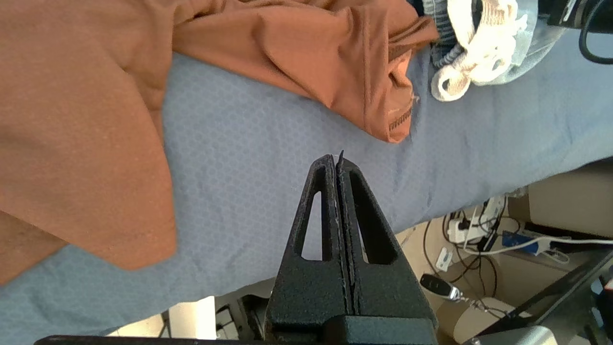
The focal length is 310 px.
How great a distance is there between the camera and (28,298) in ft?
0.72

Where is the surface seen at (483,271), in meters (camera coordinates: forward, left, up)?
(1.388, -0.787, -0.421)

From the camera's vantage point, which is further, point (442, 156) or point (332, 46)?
point (442, 156)

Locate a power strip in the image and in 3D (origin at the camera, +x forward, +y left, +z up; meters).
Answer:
(471,230), at (1.307, -0.689, -0.225)

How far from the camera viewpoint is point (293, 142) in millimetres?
298

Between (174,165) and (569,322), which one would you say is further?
(569,322)

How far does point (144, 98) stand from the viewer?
0.23 metres

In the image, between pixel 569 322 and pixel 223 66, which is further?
pixel 569 322

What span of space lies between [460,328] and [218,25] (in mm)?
1362

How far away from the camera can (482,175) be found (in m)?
0.45

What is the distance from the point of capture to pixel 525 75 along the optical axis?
47.2 centimetres

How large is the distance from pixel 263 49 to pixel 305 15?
0.04m

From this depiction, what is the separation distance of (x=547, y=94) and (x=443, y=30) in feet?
1.01

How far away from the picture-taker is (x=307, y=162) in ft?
1.01

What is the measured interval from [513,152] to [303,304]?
0.52 metres

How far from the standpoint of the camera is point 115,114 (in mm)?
203

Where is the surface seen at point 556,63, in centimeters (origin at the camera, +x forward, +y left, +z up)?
(51.1, -41.1, 18.6)

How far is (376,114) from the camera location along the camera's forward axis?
27.2 centimetres
